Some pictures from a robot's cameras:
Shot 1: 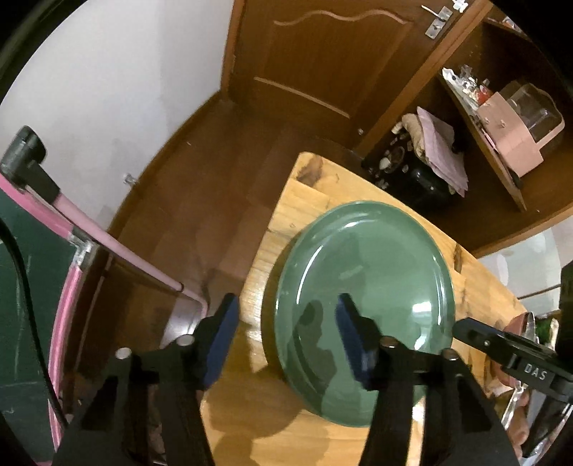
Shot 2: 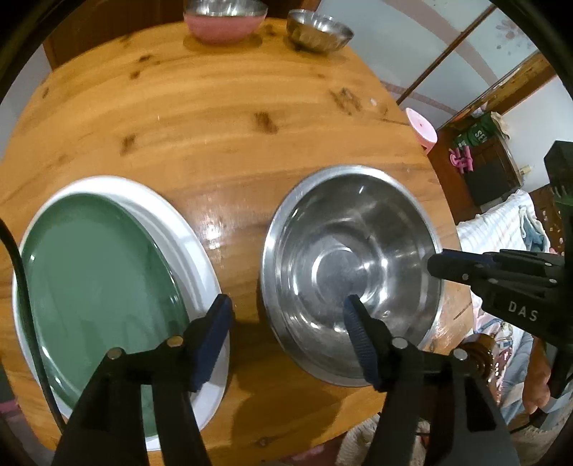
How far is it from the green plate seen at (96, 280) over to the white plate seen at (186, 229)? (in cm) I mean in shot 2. 7.7
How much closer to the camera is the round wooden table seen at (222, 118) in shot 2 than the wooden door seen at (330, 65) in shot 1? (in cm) 56.0
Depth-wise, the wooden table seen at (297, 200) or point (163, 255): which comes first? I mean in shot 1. wooden table seen at (297, 200)
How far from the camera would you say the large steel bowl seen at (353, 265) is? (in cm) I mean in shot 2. 17.9
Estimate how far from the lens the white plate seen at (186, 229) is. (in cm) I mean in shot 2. 13.9
